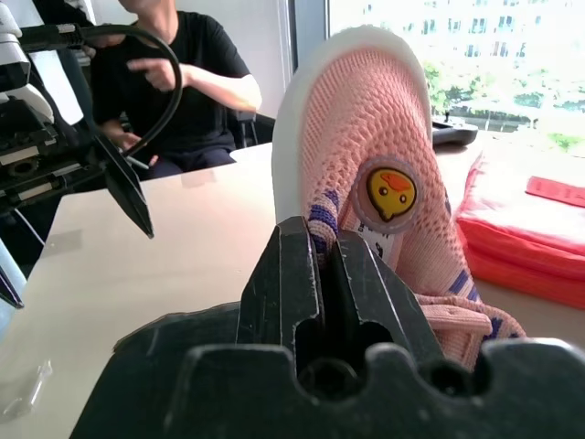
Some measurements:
how far is it the pink shoe at pixel [384, 173] to the round yellow duck badge at pixel [389, 193]
(in cm)
0.7 centimetres
Is it pixel [156, 350] or the round yellow duck badge at pixel [389, 193] that's farther from the camera?
the round yellow duck badge at pixel [389, 193]
Please report the distance between the lens and the pink shoe at pixel [384, 173]. (in cm)
12.3 centimetres
Estimate the true distance between pixel [454, 251] and pixel [366, 297]. (in cm)
7.5 centimetres
